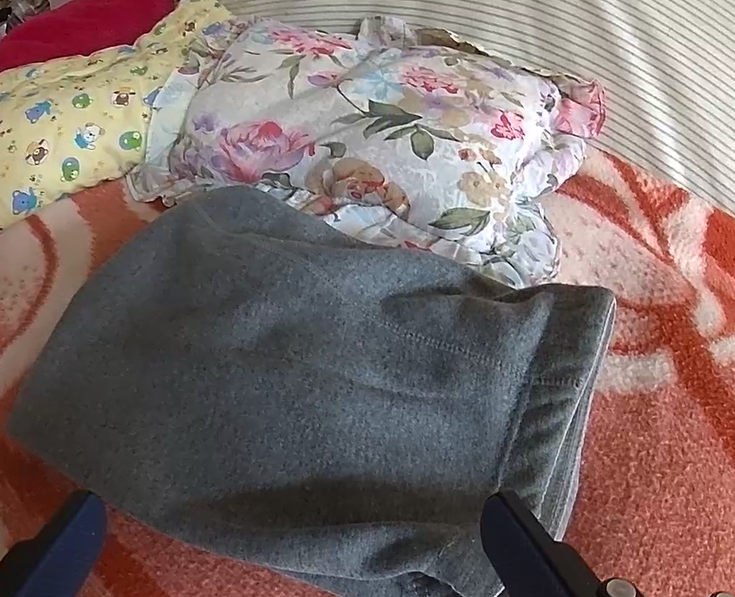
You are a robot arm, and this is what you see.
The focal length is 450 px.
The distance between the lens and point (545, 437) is 18.9 cm.
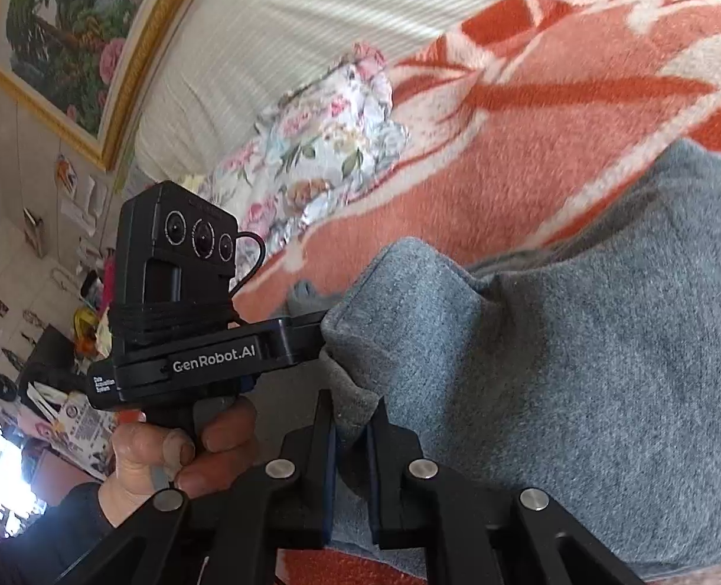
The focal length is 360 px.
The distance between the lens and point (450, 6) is 42.2 cm.
